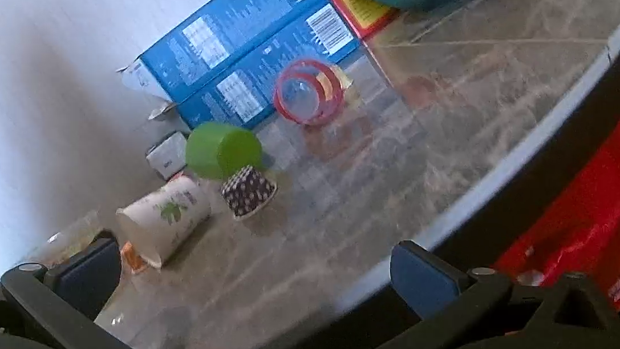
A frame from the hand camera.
[request] Determine whether the green cup at (218, 149) is narrower than 13 cm.
[reply] yes
[request] Please compute the straight-line distance between the white paper cup at (158, 221) and the green cup at (218, 149).
[reply] around 10.6 cm
